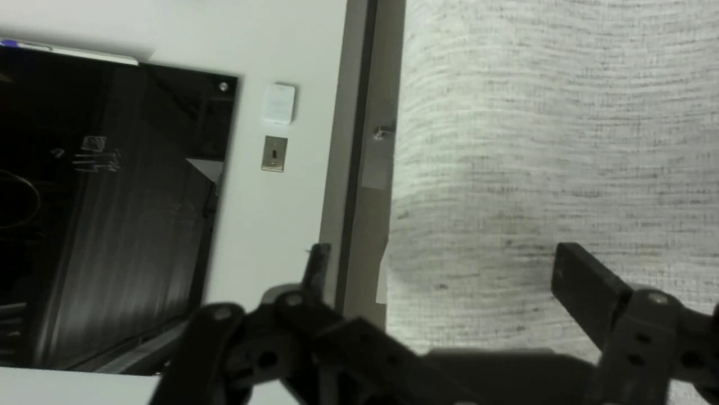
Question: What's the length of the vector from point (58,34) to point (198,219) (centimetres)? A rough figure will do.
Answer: 82 cm

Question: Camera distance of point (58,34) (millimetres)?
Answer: 1420 mm

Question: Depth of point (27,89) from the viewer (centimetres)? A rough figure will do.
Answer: 138 cm

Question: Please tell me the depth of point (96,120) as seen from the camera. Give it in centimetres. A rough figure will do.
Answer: 137 cm

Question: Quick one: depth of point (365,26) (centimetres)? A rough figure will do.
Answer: 196 cm

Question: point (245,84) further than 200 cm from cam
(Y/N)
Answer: N

